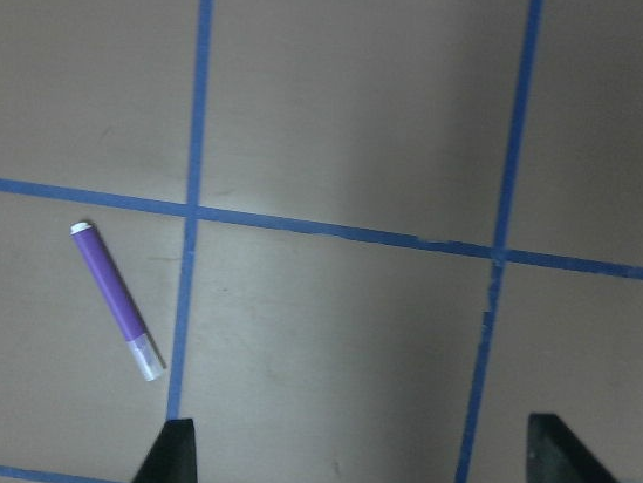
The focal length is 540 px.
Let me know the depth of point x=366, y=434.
Seen from the camera, point x=366, y=434 lies at a depth of 449 millimetres.

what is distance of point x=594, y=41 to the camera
The camera sees point x=594, y=41 at a depth of 403 millimetres.

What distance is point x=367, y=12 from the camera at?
From the lens, point x=367, y=12 is about 399 millimetres away.

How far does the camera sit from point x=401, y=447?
By my estimate, point x=401, y=447 is 451 millimetres from the camera.

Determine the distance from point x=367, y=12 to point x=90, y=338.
The Euclidean distance from point x=367, y=12 to point x=90, y=338 measures 332 millimetres.

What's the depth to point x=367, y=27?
The estimated depth of point x=367, y=27 from the camera is 401 millimetres.

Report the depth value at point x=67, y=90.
Seen from the camera, point x=67, y=90 lies at a depth of 407 millimetres.

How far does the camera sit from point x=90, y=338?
Relative to the camera, point x=90, y=338 sits at a depth of 436 millimetres.

